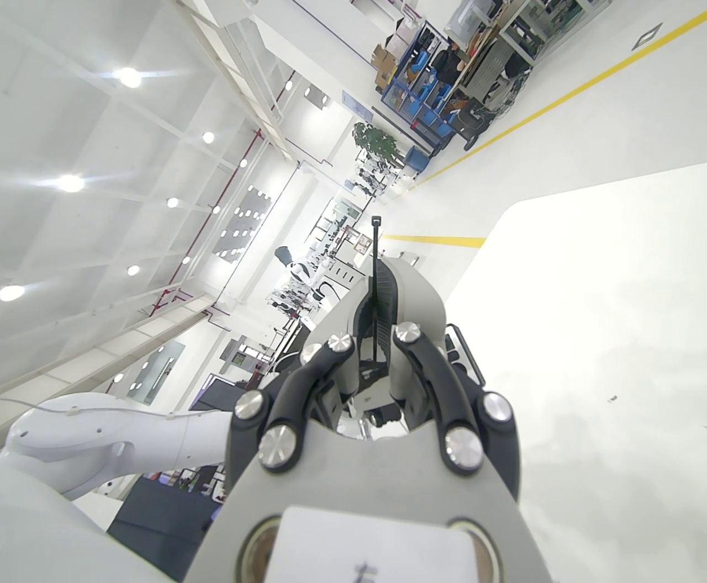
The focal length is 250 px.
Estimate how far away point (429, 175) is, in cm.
467.5
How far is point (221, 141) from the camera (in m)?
6.030
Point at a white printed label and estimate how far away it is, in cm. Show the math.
Location: (317, 545)
Edges: (274, 544), (473, 544)
Apparent span = 473 − 274 = 199 px
Actual span ≈ 3.6 cm
Depth = focal length × actual span / apparent span = 250 × 3.6 / 199 = 4.5 cm
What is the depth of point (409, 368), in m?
0.084
